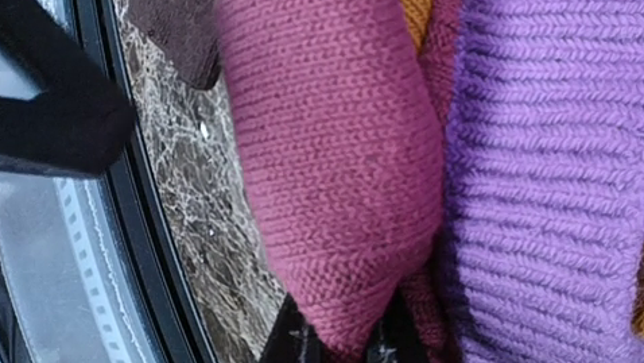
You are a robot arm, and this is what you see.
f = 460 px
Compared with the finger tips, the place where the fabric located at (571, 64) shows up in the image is higher.
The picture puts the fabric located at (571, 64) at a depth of 0.060 m.
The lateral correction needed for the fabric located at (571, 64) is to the right.
